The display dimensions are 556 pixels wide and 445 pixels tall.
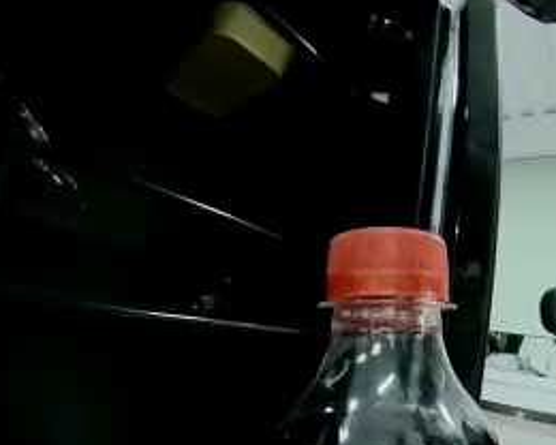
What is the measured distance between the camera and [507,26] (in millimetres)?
1978

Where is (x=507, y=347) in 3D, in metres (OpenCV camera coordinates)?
(2.194, 1.155, 2.406)

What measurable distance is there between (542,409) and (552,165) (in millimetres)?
2412

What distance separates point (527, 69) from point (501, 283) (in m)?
2.03

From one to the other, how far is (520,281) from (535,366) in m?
0.88

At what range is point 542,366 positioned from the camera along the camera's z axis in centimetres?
188.3

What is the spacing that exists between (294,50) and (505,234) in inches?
127.05

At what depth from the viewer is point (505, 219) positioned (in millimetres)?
2763

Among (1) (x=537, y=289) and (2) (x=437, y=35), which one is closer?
(2) (x=437, y=35)

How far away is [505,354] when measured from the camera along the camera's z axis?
238.0 centimetres

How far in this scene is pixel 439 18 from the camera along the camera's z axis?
343 millimetres

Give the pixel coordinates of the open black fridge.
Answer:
(88, 180)

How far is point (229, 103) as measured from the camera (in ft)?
1.49

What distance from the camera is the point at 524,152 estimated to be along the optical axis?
8.754 ft

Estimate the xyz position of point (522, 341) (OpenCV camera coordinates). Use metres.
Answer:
(2.251, 1.040, 2.266)

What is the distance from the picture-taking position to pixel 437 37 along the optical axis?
33.6 centimetres
